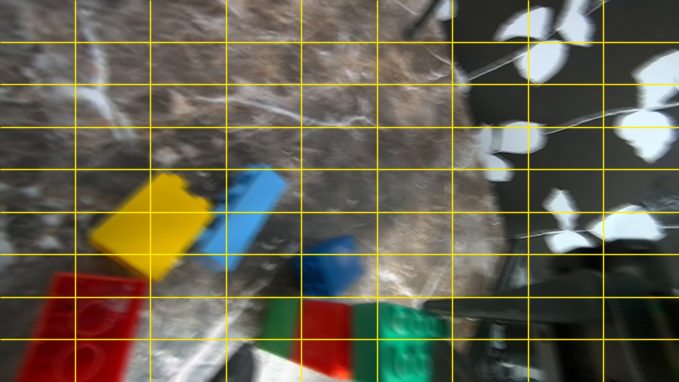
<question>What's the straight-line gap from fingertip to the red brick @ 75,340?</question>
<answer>Approximately 4.3 in.</answer>
